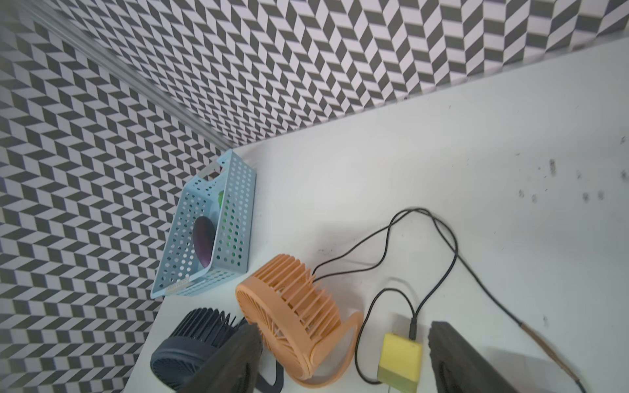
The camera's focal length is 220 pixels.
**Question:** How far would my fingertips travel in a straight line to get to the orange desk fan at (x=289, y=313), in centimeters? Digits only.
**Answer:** 14.1

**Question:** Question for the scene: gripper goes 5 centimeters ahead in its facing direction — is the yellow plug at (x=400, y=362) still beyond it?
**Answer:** yep

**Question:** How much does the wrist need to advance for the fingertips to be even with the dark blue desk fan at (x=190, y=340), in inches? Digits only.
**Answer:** 4.2

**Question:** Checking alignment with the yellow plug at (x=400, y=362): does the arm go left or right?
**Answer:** right

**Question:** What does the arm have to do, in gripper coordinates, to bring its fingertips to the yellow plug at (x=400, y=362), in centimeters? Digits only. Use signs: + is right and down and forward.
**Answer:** 6.9, 14.6, 7.2

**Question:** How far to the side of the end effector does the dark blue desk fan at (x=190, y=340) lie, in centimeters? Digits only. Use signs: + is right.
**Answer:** -17.1

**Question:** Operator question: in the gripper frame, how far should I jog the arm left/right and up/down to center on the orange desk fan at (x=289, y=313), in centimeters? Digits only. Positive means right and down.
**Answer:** -4.2, 10.1

